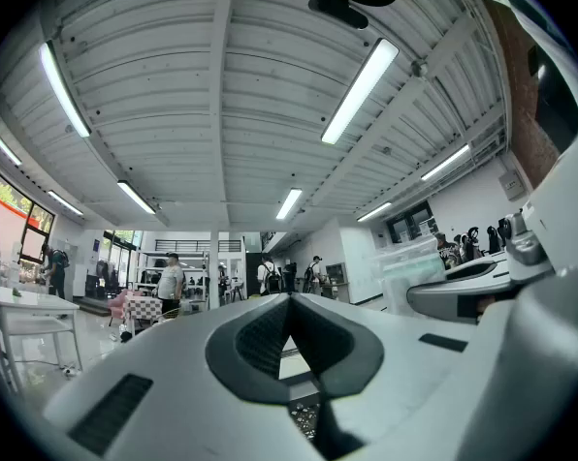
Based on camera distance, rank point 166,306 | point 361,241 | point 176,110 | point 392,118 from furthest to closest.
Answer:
point 361,241, point 166,306, point 392,118, point 176,110

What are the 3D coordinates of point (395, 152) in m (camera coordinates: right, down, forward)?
(1.988, -1.440, 2.161)

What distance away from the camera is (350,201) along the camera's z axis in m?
3.941

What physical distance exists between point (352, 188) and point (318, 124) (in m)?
2.016

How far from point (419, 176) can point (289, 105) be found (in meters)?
3.371

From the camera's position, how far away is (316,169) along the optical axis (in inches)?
99.99

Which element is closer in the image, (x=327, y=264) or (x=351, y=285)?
(x=351, y=285)

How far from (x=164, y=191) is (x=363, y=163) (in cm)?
403.4

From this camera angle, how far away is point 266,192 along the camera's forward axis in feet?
10.098

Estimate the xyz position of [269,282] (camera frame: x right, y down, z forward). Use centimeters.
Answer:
(-38.6, 101.6, 276.1)

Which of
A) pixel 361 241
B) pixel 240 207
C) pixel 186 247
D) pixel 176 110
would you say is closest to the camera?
pixel 176 110

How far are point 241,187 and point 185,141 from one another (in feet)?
4.480

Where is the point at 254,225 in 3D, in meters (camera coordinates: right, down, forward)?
(-1.104, -0.168, 4.606)

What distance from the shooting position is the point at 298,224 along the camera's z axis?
4906mm

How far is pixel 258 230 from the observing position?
15.329 feet

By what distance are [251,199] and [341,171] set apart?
2059 mm

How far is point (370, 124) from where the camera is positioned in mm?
1641

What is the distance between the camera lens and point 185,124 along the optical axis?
1.335 meters

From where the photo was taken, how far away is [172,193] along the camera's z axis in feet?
8.357

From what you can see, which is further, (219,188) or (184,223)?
(184,223)

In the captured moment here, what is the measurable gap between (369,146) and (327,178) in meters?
1.084

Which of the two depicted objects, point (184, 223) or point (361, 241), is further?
point (361, 241)

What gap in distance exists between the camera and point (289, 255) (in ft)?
23.340
